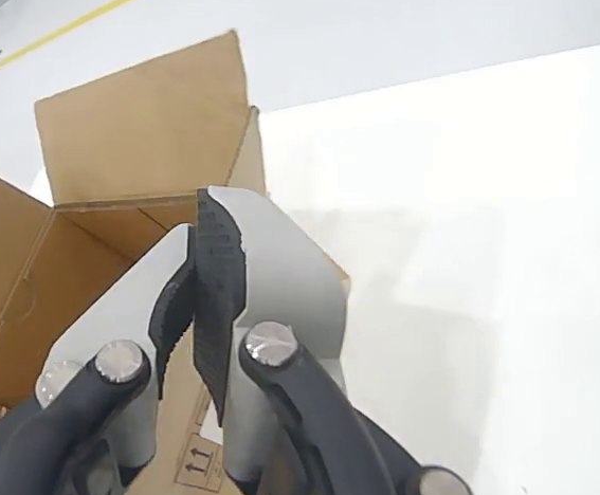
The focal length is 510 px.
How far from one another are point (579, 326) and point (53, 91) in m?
3.06

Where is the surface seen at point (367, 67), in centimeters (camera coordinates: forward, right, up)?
(158.0, 19.7, 55.0)

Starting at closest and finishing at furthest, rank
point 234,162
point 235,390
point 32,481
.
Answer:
point 32,481
point 235,390
point 234,162

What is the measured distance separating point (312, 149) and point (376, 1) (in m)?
1.31

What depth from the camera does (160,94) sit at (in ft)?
1.32

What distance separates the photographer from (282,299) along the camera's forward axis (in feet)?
0.33

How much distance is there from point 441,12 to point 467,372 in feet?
4.56

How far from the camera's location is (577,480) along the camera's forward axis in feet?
1.17

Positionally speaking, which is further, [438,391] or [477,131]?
[477,131]

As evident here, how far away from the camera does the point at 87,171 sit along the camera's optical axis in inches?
18.94

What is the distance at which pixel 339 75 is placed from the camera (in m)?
1.63

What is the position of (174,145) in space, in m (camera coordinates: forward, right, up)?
(0.400, -0.105, 0.083)

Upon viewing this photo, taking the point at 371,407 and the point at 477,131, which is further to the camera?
the point at 477,131

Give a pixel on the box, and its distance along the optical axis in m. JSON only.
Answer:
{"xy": [11, 293], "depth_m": 0.505}

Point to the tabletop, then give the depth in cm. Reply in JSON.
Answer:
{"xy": [498, 325], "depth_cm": 42.3}

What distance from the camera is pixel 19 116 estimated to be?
286.6cm

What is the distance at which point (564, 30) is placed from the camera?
1.31 metres

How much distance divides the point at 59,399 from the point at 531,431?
0.38m

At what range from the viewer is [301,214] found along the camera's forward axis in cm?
57.2
